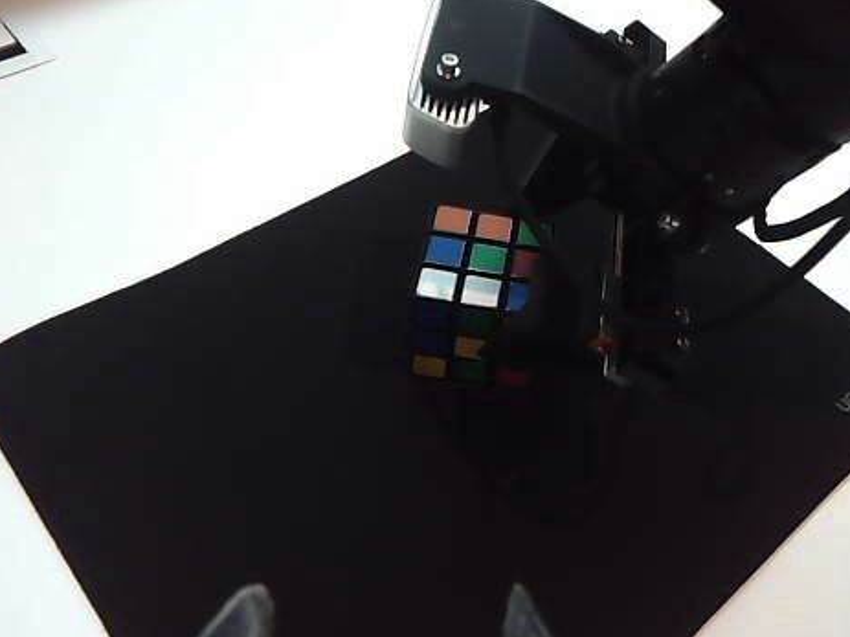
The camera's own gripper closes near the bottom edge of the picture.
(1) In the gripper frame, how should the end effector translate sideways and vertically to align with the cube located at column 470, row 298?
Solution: right 8 mm / down 94 mm
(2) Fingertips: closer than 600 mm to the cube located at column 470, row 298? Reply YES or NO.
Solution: YES
